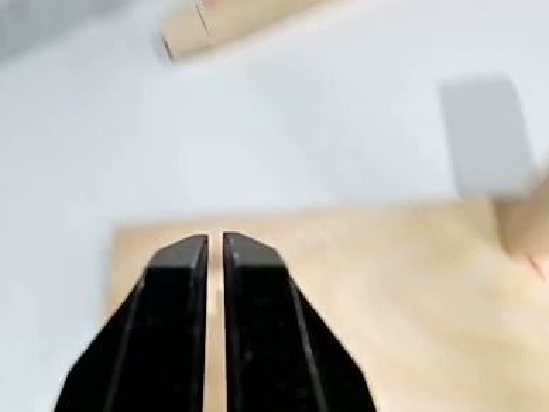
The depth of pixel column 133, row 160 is 239 millimetres.
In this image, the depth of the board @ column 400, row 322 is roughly 198 millimetres.
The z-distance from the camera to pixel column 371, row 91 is 266 millimetres.
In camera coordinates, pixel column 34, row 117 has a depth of 253 millimetres.
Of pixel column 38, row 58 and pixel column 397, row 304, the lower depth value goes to pixel column 397, row 304.
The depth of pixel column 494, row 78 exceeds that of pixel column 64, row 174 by 38 millimetres.
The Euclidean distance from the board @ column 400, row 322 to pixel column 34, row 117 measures 237 millimetres.
